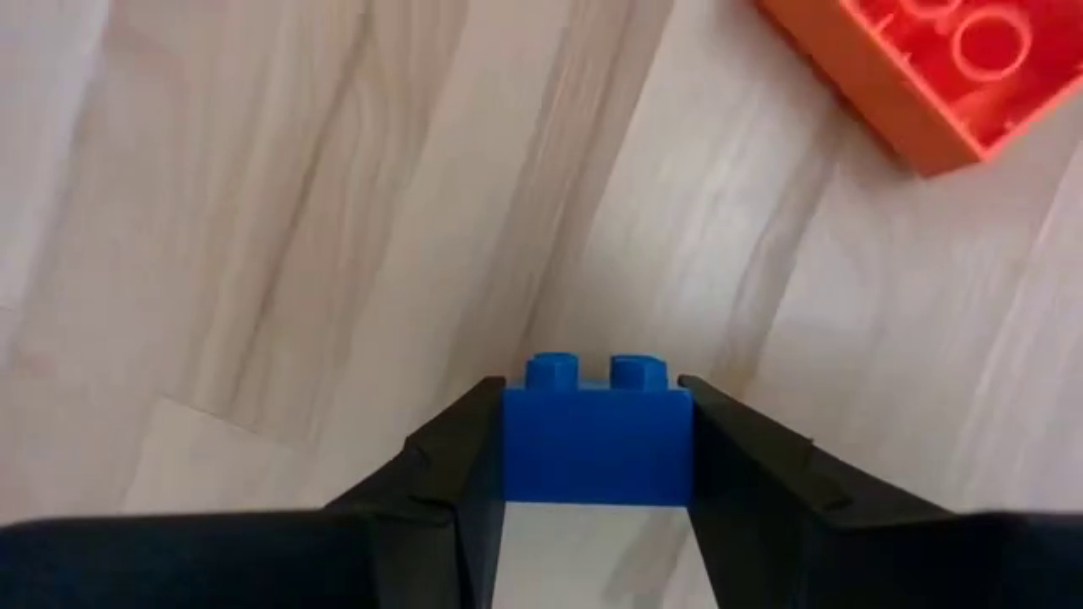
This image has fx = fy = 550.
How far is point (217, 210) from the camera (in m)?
0.142
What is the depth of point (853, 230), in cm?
12.5
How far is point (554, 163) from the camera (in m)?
0.132
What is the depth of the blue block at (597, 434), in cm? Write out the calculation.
True size ≈ 1.9 cm
Edge pixels: (597, 383), (597, 503)
Apparent size = 503 - 383 = 120 px
Depth = focal length × true size / apparent size = 550 × 1.9 / 120 = 8.7 cm
